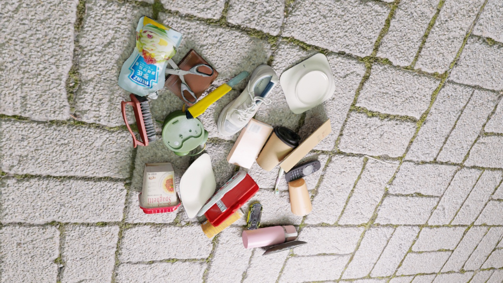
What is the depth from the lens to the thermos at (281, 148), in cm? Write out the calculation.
Edges: (290, 129), (266, 170)
Actual span across the view ≈ 15.0 cm
Span in the image = √((290 − 266)² + (170 − 129)²) = 48 px
Focal length ≈ 360 px
Depth = focal length × actual span ÷ span in the image = 360 × 15.0 ÷ 48 = 112.5 cm
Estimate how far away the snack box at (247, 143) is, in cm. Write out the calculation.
Edges: (261, 122), (236, 165)
Actual span across the view ≈ 15.6 cm
Span in the image = √((261 − 236)² + (165 − 122)²) = 50 px
Depth = focal length × actual span ÷ span in the image = 360 × 15.6 ÷ 50 = 112.3 cm
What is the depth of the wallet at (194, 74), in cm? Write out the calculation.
Edges: (169, 60), (205, 90)
Actual span across the view ≈ 12.4 cm
Span in the image = √((205 − 169)² + (90 − 60)²) = 47 px
Depth = focal length × actual span ÷ span in the image = 360 × 12.4 ÷ 47 = 95.0 cm
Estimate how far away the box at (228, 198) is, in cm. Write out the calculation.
Edges: (207, 219), (251, 177)
Actual span across the view ≈ 19.4 cm
Span in the image = √((251 − 207)² + (219 − 177)²) = 61 px
Depth = focal length × actual span ÷ span in the image = 360 × 19.4 ÷ 61 = 114.5 cm
